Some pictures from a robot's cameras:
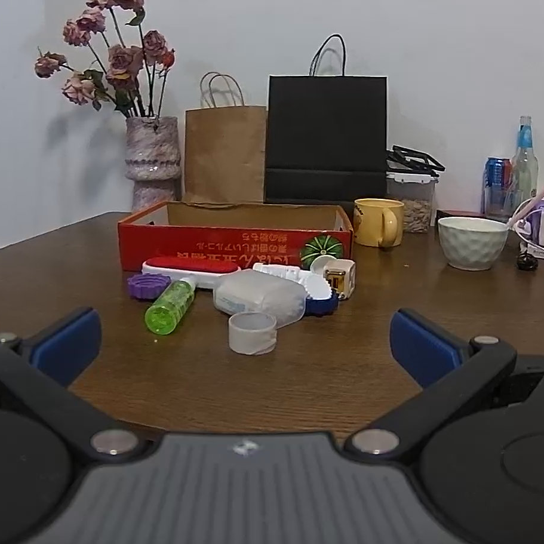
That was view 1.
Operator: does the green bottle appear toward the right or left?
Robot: left
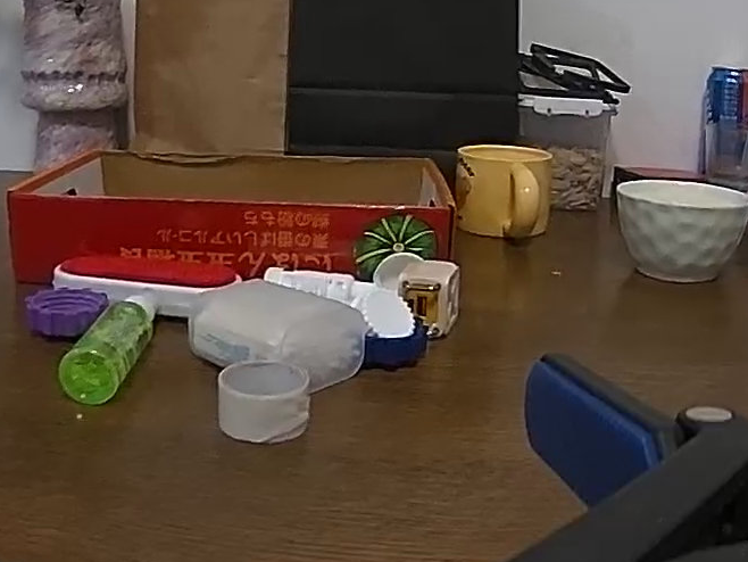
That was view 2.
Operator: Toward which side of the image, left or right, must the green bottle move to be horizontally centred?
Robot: right
